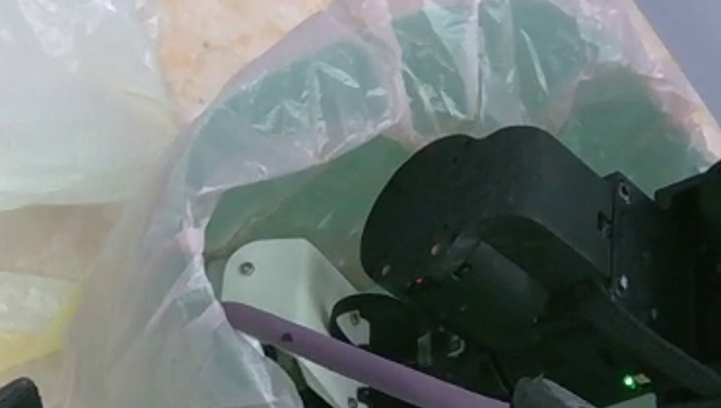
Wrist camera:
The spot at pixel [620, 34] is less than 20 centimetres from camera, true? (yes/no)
No
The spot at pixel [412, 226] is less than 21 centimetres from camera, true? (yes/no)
No
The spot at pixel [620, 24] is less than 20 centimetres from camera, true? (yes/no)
No
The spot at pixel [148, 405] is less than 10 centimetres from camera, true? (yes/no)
No
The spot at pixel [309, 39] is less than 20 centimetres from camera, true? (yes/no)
No
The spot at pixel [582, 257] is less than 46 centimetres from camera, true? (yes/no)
Yes
